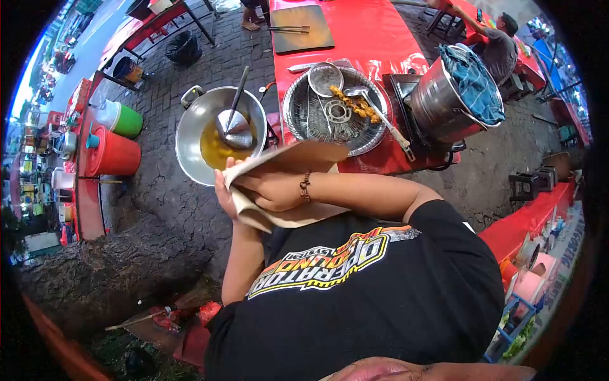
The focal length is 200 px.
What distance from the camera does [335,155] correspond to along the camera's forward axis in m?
0.47

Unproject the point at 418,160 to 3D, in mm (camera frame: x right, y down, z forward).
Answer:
(459, -108, 651)

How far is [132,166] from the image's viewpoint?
151.1cm

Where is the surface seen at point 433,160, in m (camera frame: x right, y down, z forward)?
(0.528, -0.114, 0.641)

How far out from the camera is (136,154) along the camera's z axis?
1542 millimetres

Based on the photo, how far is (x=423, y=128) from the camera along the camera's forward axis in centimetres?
52.5

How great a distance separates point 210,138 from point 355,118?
2.186ft

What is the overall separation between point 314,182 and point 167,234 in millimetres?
1611

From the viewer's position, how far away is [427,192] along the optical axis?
31.7 cm

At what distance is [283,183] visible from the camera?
0.37 meters

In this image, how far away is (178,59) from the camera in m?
1.34

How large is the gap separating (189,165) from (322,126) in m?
0.59

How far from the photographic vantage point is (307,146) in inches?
17.47

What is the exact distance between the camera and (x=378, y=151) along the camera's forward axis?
26.90 inches

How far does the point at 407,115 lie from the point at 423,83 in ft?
0.52

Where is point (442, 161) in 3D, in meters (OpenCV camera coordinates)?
(0.577, -0.113, 0.637)

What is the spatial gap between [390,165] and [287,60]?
2.038 feet

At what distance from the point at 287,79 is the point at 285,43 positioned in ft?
0.69
